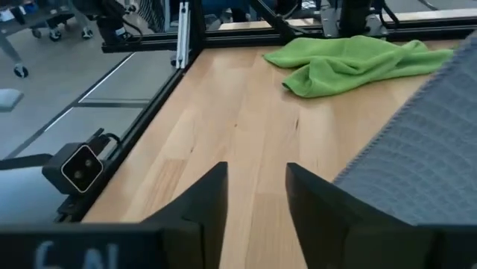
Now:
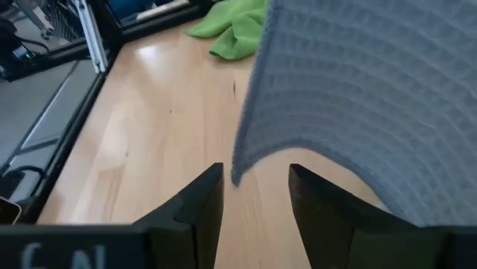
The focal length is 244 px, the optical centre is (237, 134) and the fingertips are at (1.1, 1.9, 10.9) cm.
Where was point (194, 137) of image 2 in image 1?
[252, 156]
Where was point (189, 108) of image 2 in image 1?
[252, 129]
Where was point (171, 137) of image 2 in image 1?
[232, 148]
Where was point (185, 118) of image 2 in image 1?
[247, 136]
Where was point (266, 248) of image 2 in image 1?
out of view
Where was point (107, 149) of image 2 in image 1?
[175, 140]
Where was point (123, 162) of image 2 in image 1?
[187, 156]
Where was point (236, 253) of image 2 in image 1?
out of view
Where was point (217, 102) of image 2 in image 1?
[278, 132]
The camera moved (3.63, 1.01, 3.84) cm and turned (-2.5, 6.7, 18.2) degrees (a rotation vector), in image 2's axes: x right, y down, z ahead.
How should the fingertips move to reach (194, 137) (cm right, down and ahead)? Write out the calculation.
Match in image 1: (252, 156)
Lens distortion: small
Corrected for the turn = (252, 156) rotated by (2.5, -6.7, -18.2) degrees = (228, 144)
Shift in x = 228 - 194 = 34 px
Pixels from centre = 228 - 237 = -9 px
Depth = (focal length · move right - pixels from centre · move ahead) / shift = (244 · 3.63 - (-9) · 3.84) / 34 = (885.72 - (-34.56)) / 34 = 920.28 / 34 = 27.1 cm
Right of the camera ≈ -4.7 cm
Down from the camera ≈ 0.2 cm
From the fingertips = (right, down, depth) - fingertips = (-4.7, 0.2, 27.1) - (1.1, 1.9, 10.9) = (-5.8, -1.7, 16.2) cm
Between the fingers? no
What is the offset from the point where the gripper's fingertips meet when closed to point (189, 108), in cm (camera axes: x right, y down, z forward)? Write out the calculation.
Match in image 1: (252, 129)
Lens distortion: small
Corrected for the turn = (252, 129) rotated by (2.5, -6.7, -18.2) degrees = (220, 119)
Shift in x = 220 - 189 = 31 px
Pixels from centre = 220 - 237 = -17 px
Depth = (focal length · move right - pixels from centre · move ahead) / shift = (244 · 3.63 - (-17) · 3.84) / 31 = (885.72 - (-65.28)) / 31 = 951 / 31 = 30.7 cm
Right of the camera = (x - centre x) · depth / focal length = (189 - 237) · 30.7 / 244 = -6.0 cm
Down from the camera = (y - centre y) · depth / focal length = (108 - 134) · 30.7 / 244 = -3.3 cm
From the fingertips = (right, down, depth) - fingertips = (-6.0, -3.3, 30.7) - (1.1, 1.9, 10.9) = (-7.1, -5.2, 19.8) cm
Between the fingers? no
